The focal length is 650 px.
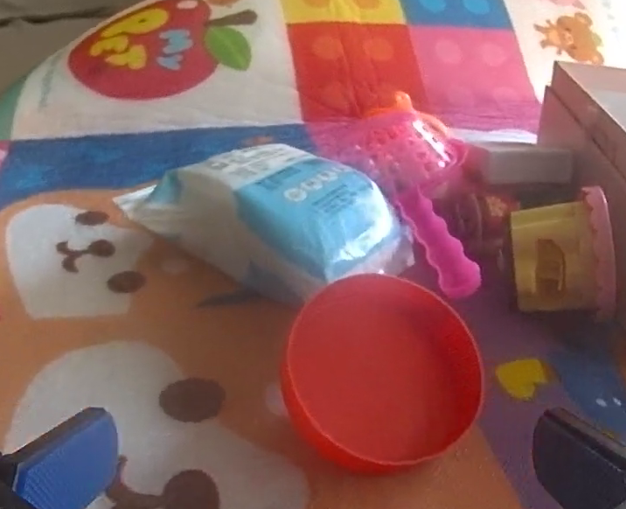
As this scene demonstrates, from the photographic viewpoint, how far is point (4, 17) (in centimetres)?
110.8

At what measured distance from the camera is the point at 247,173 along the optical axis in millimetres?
272

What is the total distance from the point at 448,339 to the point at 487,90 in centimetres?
33.7

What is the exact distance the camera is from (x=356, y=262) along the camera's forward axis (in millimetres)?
243

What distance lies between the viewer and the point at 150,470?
0.631 feet

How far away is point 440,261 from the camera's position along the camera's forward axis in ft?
0.789

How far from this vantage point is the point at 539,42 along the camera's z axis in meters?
0.525

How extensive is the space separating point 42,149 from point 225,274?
19.0 cm

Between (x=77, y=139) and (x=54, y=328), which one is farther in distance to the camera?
(x=77, y=139)

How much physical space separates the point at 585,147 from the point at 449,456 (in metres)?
0.185

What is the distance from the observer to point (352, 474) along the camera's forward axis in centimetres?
19.6

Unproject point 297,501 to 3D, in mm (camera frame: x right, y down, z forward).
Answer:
(-5, 74, 186)

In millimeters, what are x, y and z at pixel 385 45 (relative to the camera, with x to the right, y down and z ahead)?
(56, -163, 490)

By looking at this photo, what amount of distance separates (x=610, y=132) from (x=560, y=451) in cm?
20.8

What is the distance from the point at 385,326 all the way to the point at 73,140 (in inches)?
11.16

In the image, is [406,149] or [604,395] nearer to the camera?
[604,395]

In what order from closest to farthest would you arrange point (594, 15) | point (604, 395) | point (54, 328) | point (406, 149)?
point (604, 395) < point (54, 328) < point (406, 149) < point (594, 15)

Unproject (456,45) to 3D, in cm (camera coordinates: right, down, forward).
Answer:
(11.7, -17.1, 50.5)

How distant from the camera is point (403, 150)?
313mm

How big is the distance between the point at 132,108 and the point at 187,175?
17.9cm

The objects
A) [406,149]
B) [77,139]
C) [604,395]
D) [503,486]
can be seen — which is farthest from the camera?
[77,139]

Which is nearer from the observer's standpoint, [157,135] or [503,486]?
[503,486]

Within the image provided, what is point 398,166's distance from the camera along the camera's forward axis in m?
0.307
